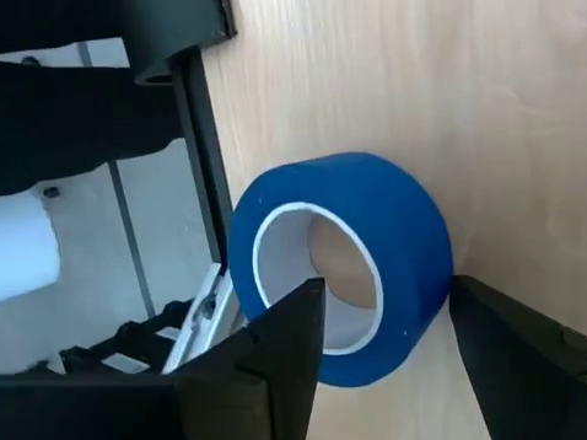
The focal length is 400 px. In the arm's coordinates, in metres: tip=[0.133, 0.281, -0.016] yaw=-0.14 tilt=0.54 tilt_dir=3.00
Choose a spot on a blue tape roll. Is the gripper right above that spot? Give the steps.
Blue tape roll: at (343, 266)
Going straight down, the gripper lands at: (388, 292)
Error right in the image: about -0.019 m
Error up in the image: about 0.000 m
Image right, in the arm's axes = (cos(yaw), sin(yaw)) = (cos(-0.14), sin(-0.14)) = (0.990, -0.140)
Image up, in the arm's axes = (-sin(yaw), cos(yaw)) = (0.140, 0.990)
Move = error right * image right + error up * image up = -0.019 * (0.990, -0.140) + 0.000 * (0.140, 0.990) = (-0.019, 0.003) m
Goal = tip + move = (0.133, 0.281) + (-0.019, 0.003) = (0.114, 0.284) m
Length of the move = sqrt((-0.019)^2 + 0.003^2) = 0.019 m
Lined up (within 0.02 m)? 0.019 < 0.02, so yes
